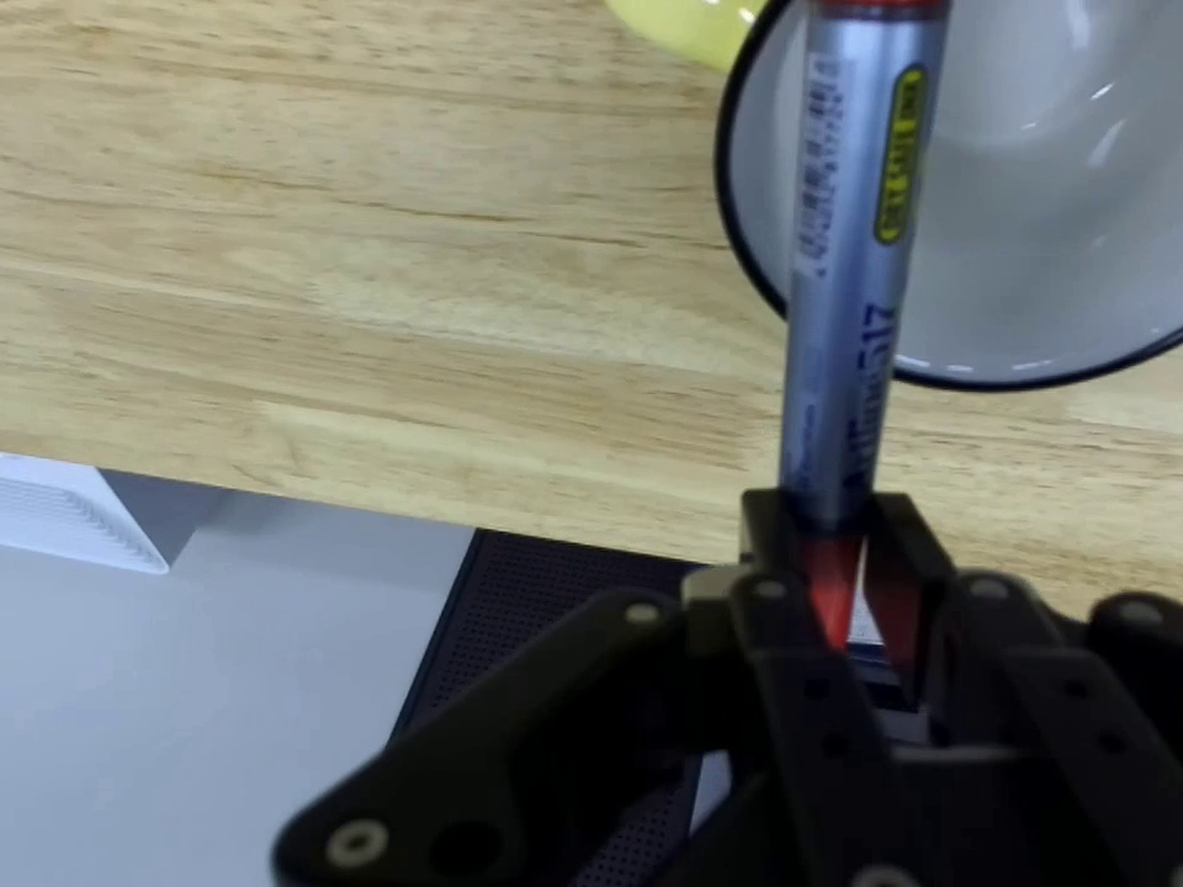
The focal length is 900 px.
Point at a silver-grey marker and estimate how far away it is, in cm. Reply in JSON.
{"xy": [876, 38], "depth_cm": 11.4}
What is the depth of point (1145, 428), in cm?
29.8
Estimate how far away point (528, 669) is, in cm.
10.8
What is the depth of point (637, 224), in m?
0.275
